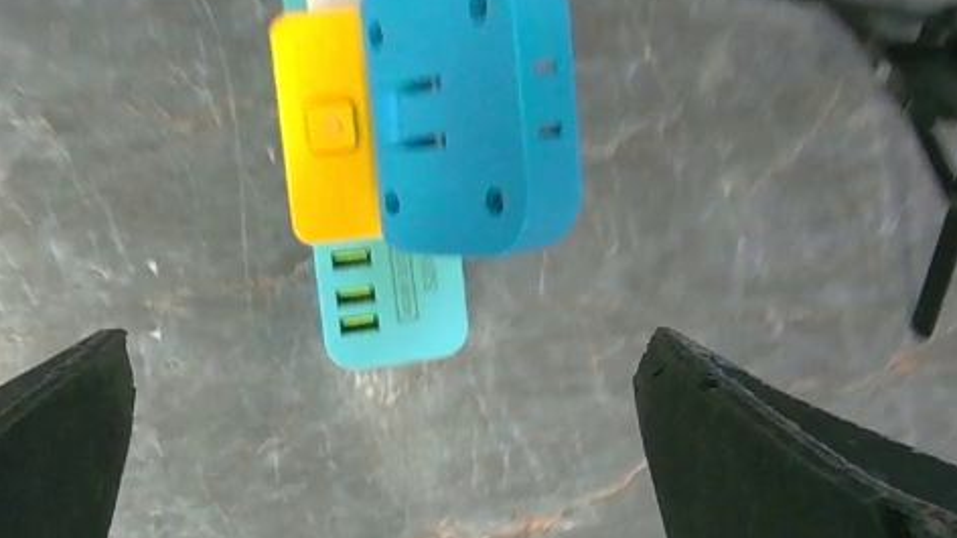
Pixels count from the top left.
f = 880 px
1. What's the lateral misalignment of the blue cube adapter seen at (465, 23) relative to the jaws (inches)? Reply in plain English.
The lateral offset of the blue cube adapter seen at (465, 23) from the gripper fingertips is 0.6 inches to the right.
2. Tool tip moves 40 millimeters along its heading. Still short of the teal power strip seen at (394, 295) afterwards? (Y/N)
Y
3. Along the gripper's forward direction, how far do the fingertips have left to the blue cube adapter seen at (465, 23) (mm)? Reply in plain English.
Depth-wise, along the approach, the blue cube adapter seen at (465, 23) lies in front of the fingers by 69 millimeters.
